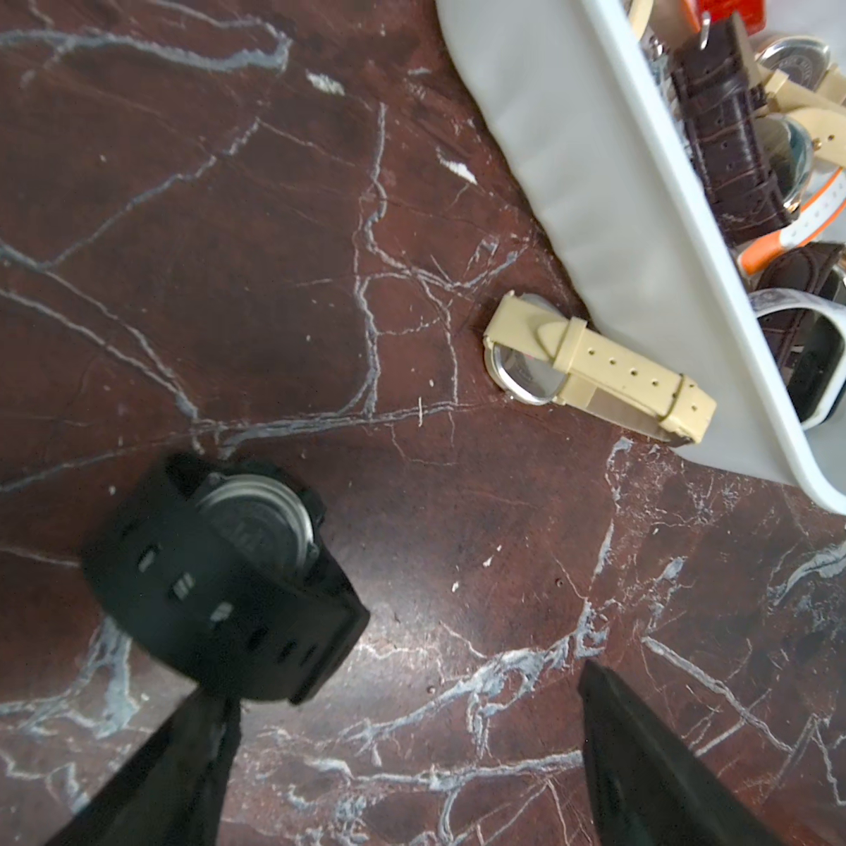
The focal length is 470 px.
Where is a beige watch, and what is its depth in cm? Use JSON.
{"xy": [548, 359], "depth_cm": 15.5}
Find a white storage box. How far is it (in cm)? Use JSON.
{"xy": [548, 60], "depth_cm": 12.4}
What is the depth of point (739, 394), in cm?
14.5
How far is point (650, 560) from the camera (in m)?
0.21
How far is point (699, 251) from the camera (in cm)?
12.2
